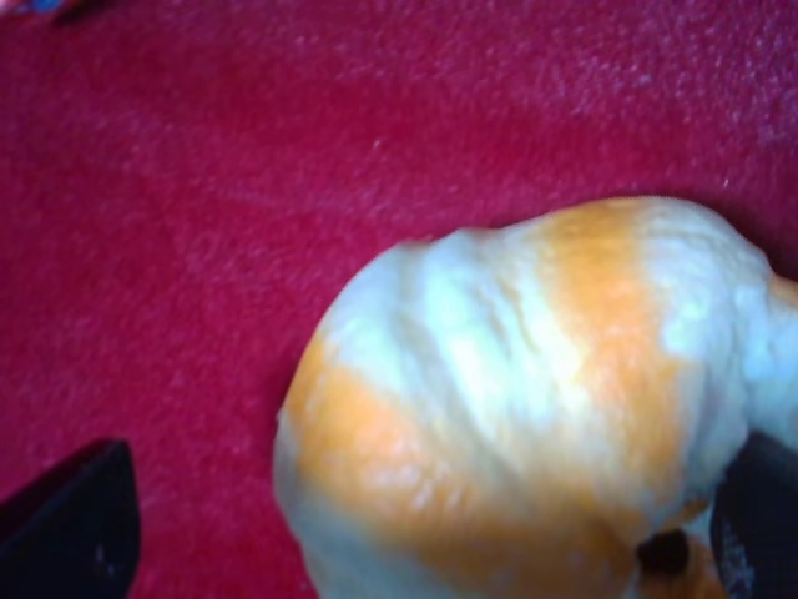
The straight-line distance between the gripper tips and the bread is 3 cm.
